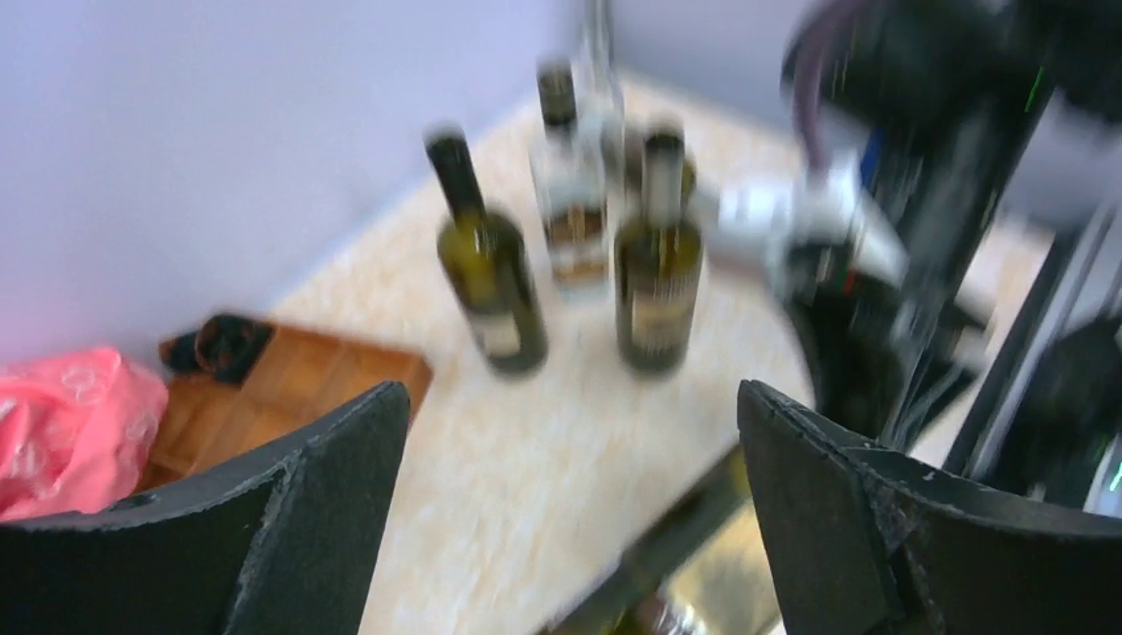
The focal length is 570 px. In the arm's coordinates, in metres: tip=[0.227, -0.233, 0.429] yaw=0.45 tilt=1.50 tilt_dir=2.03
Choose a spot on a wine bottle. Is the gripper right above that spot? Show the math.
Wine bottle: pixel (480, 245)
Where the gripper would land: (622, 629)
Error right in the image: about -0.092 m
Error up in the image: about 0.246 m
Image right, in the arm's axes = (cos(yaw), sin(yaw)) = (cos(0.45), sin(0.45)) = (0.900, 0.435)
Image up, in the arm's axes = (-sin(yaw), cos(yaw)) = (-0.435, 0.900)
Move = error right * image right + error up * image up = -0.092 * (0.900, 0.435) + 0.246 * (-0.435, 0.900) = (-0.190, 0.181) m
New position = tip + move = (0.227, -0.233) + (-0.190, 0.181) = (0.037, -0.052) m
Distance to move = sqrt((-0.190)^2 + 0.181^2) = 0.262 m
Lined up (within 0.02 m)? 0.262 >= 0.02, so no
